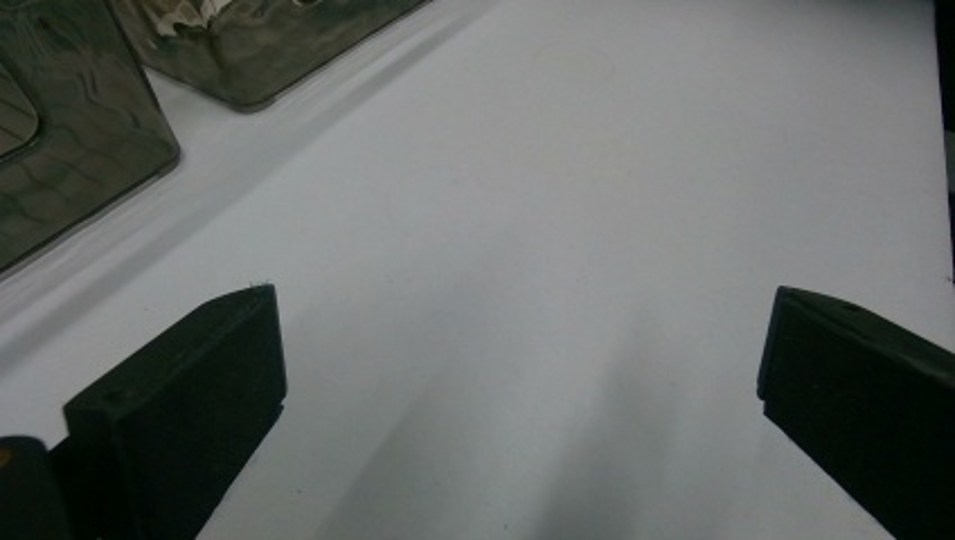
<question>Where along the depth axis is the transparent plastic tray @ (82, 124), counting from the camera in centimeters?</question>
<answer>Looks like 14.8 cm.</answer>
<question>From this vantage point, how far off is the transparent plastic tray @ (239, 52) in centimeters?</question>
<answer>Estimated at 18.4 cm.</answer>
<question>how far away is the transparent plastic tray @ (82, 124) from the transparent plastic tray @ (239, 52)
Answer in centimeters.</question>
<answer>Around 6.1 cm, point to point.</answer>
